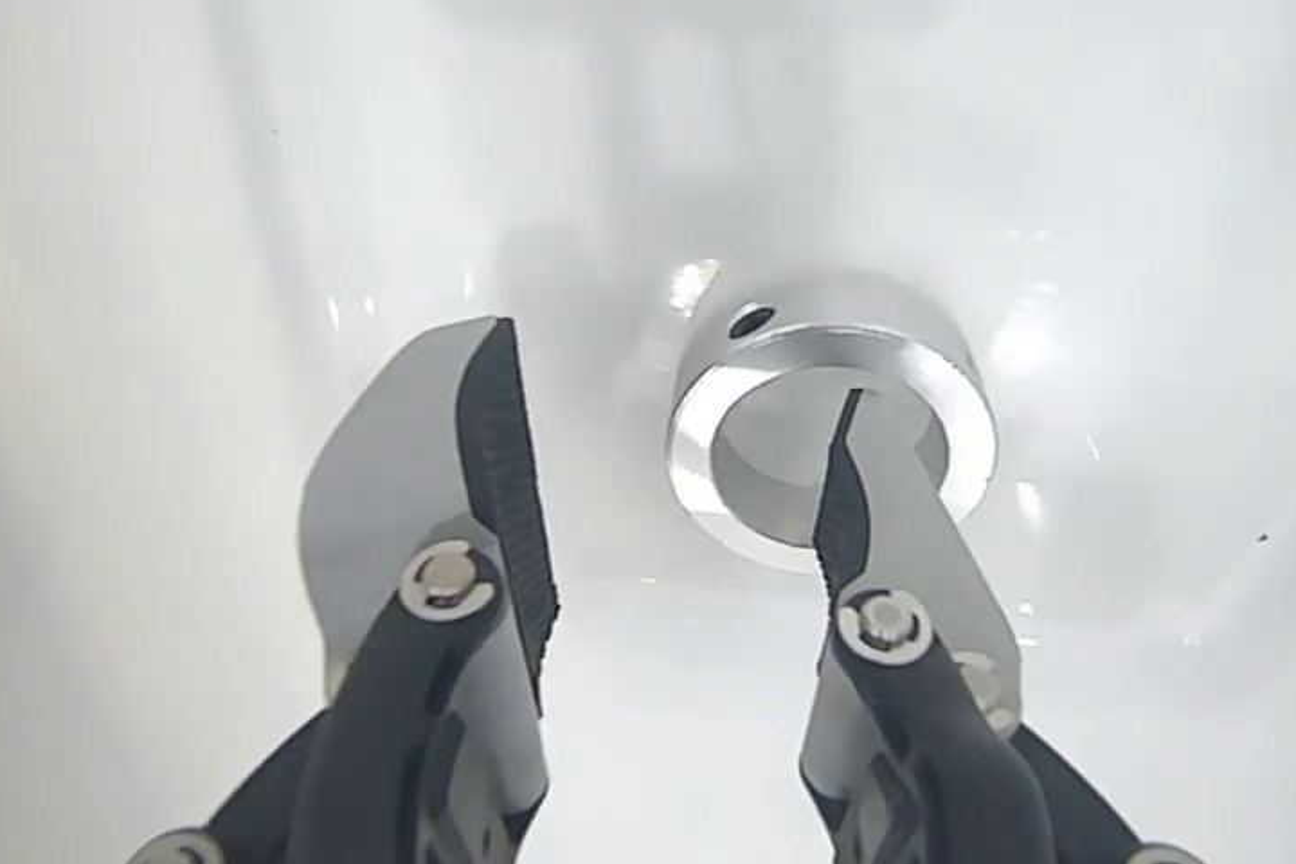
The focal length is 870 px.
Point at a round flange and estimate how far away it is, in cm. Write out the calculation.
Pixel: (774, 360)
Edge pixels: (668, 463), (974, 362)
Span in the image = √((974 - 668)² + (463 - 362)²) = 322 px
True span ≈ 4.7 cm
Depth = focal length × true span / span in the image = 870 × 4.7 / 322 = 12.7 cm
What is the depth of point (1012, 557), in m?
0.159
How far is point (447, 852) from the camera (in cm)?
7.2
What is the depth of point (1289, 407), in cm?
13.5
